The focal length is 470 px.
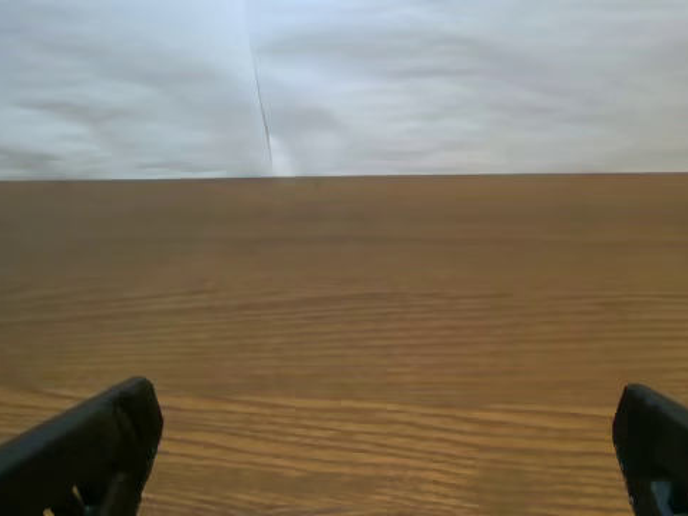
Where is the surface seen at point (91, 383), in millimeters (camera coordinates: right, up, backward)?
(-186, -93, -363)

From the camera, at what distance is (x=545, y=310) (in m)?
0.374

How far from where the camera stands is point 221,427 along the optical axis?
0.311 m

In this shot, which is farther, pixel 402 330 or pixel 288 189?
pixel 288 189

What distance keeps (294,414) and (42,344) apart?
9.45 inches

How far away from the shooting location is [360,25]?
0.540 meters

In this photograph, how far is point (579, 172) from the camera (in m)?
0.586

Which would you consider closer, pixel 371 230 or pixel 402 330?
pixel 402 330

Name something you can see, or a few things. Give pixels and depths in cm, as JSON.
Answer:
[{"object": "pale wall", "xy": [503, 86], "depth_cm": 54.8}]

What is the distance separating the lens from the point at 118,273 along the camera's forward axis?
0.493 metres

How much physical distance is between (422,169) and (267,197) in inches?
8.10

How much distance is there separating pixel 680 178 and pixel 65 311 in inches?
27.27

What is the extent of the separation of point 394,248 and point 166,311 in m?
0.221

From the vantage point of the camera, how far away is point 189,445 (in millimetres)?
302

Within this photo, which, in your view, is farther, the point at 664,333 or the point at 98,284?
the point at 98,284

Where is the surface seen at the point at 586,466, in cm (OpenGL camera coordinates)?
(14.0, -12.0, -25.7)

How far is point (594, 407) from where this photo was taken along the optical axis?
0.288 metres

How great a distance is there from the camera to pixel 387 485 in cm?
26.3
